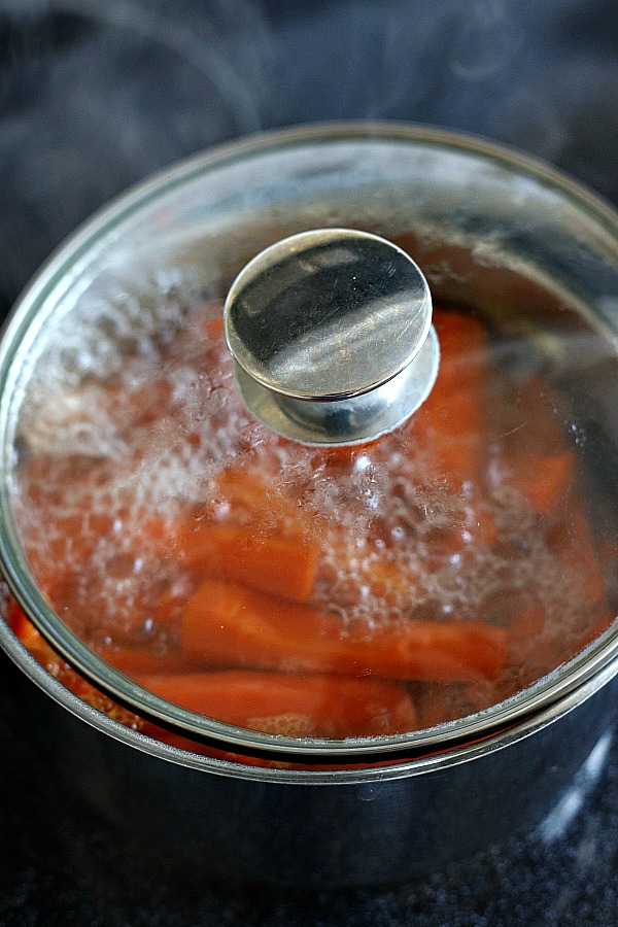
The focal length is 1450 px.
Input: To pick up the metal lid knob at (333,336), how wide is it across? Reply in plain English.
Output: The true width of the metal lid knob at (333,336) is 4.9 cm.
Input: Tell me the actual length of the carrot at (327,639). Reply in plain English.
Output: The physical length of the carrot at (327,639) comes to roughly 7.6 cm.
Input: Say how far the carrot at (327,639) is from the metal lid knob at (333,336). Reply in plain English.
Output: The estimated distance from the metal lid knob at (333,336) to the carrot at (327,639) is 7.1 cm.
